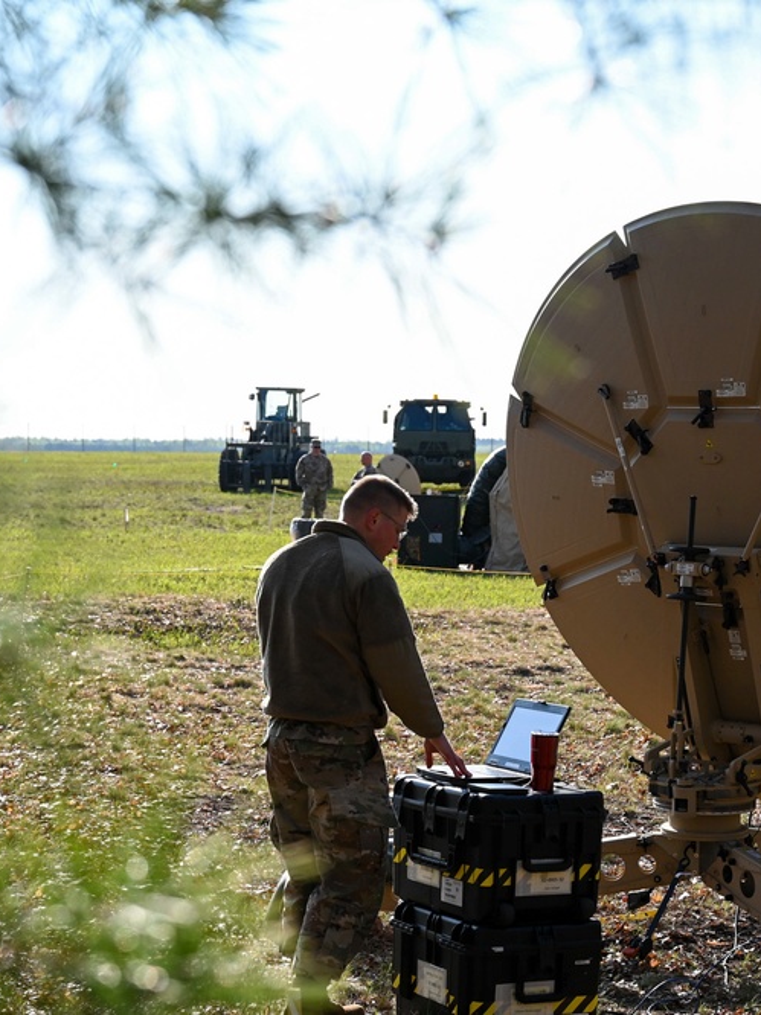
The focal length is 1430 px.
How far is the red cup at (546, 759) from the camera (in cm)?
491.4
